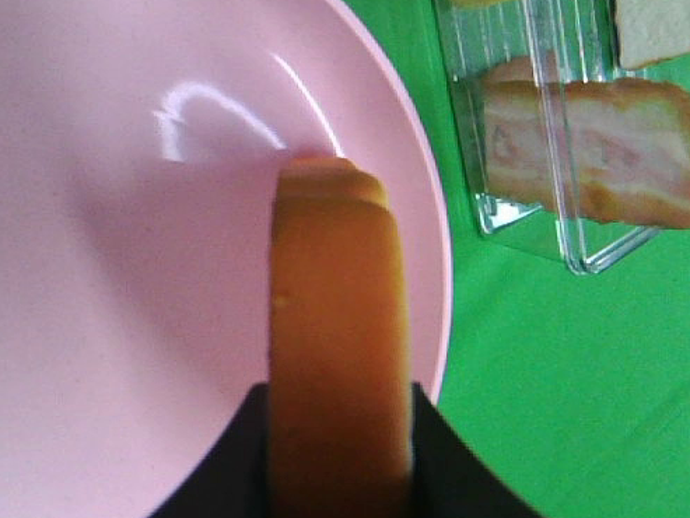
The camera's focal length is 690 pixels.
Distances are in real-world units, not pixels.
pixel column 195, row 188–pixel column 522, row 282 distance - 156 millimeters.
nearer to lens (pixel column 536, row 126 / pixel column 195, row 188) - Pixel column 195, row 188.
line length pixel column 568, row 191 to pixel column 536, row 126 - 23 millimeters.
